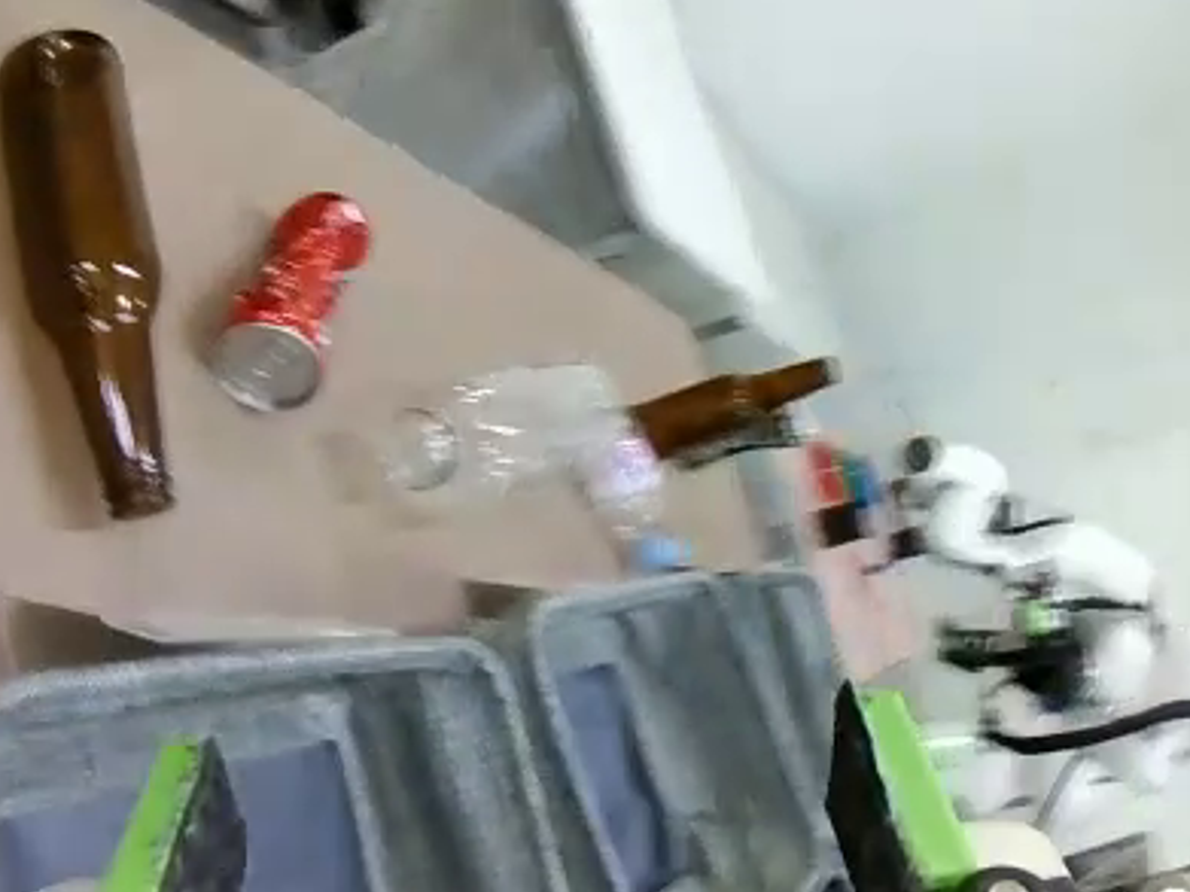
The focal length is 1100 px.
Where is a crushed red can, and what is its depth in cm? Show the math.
Position in the image: (293, 299)
Opposite edges: (244, 283), (333, 315)
Size in pixels = √((333 − 244)² + (315 − 283)²) = 95 px
Actual size ≈ 4.5 cm
Depth = focal length × actual size / size in pixels = 1100 × 4.5 / 95 = 52.1 cm
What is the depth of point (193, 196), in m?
0.52
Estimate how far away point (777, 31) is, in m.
2.53
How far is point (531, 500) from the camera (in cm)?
73.7
